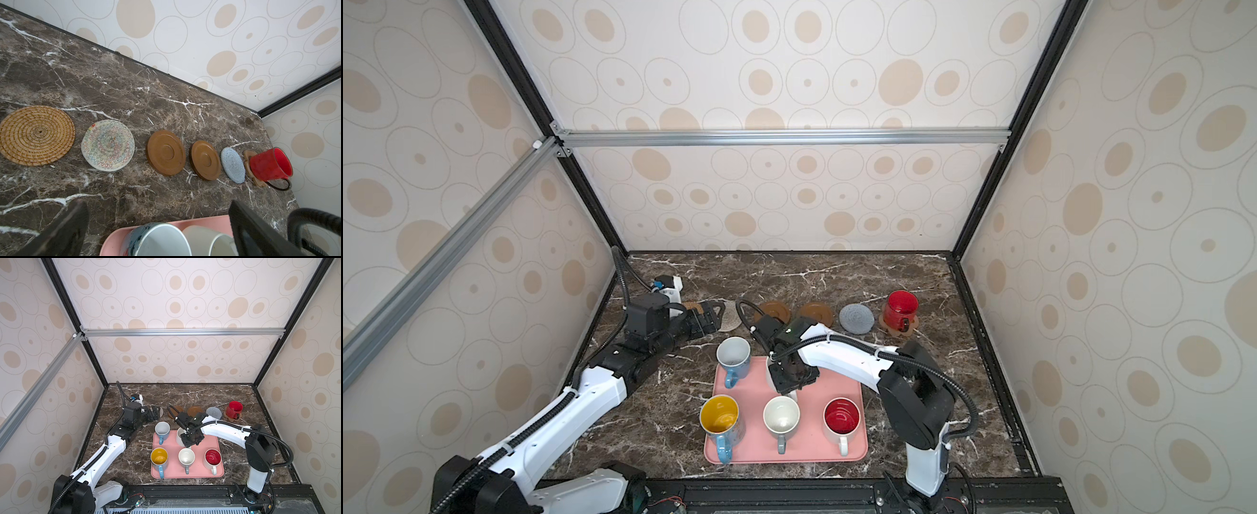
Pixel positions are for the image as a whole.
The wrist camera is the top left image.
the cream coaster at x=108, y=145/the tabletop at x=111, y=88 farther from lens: the tabletop
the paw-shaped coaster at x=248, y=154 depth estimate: 0.53 m
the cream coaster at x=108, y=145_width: 0.10 m
